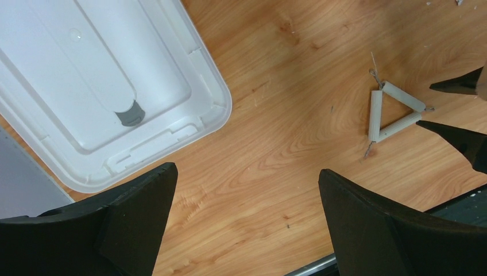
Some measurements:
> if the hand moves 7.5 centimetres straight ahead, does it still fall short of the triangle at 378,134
yes
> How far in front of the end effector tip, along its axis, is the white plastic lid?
13.6 centimetres
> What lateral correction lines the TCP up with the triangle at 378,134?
14.2 centimetres to the right
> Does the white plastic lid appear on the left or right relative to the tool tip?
left
